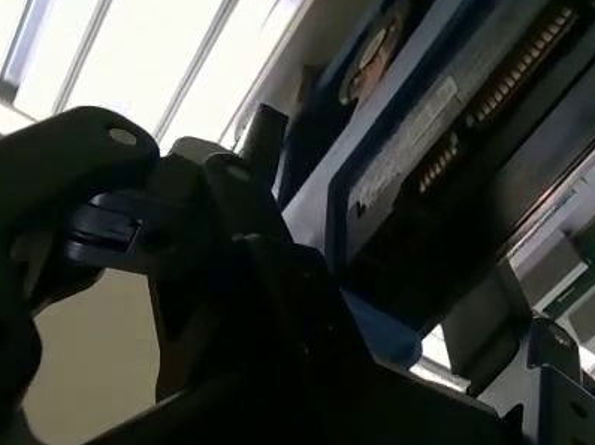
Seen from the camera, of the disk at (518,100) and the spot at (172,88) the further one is the spot at (172,88).
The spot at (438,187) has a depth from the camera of 8.9 centimeters.
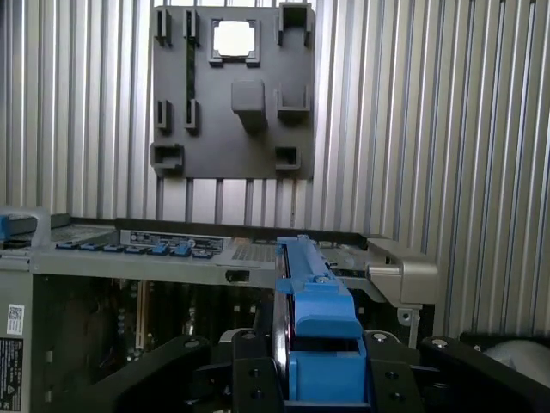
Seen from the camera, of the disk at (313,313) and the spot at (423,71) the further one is the spot at (423,71).
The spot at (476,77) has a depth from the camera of 44.7 centimeters.
